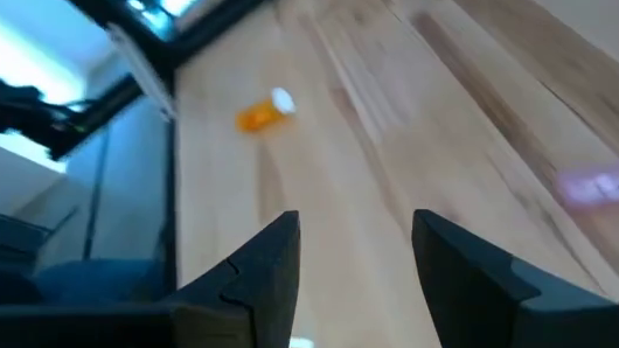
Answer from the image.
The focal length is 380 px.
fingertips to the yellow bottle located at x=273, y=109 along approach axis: 294 mm.
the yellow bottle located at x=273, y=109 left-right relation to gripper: Left.
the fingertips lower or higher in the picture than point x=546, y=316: Higher.
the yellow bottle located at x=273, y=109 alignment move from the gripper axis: Left 66 mm, down 34 mm.
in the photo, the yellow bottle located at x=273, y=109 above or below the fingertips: Above.
